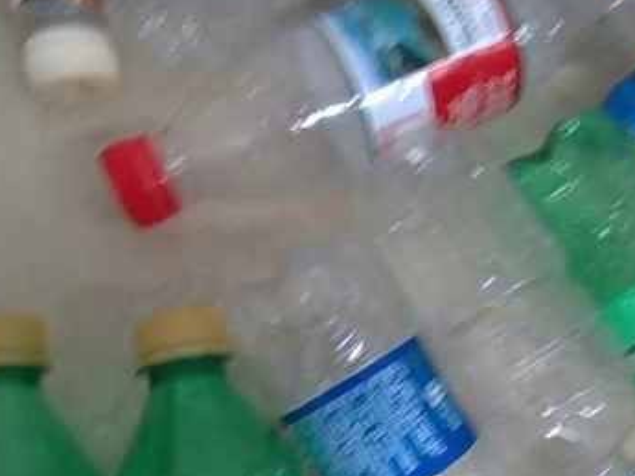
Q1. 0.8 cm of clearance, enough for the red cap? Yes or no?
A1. no

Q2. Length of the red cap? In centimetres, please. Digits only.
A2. 3.1

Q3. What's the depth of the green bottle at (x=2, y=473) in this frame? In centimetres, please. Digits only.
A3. 20.0

